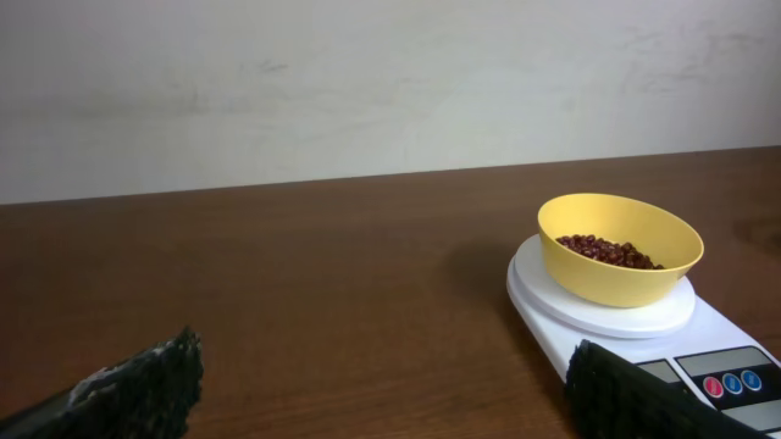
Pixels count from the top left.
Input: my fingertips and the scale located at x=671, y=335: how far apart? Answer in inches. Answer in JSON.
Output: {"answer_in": 11.8}
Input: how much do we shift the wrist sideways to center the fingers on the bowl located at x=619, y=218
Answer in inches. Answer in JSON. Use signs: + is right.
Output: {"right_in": 8.3}
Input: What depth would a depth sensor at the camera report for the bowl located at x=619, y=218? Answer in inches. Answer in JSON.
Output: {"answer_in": 14.4}
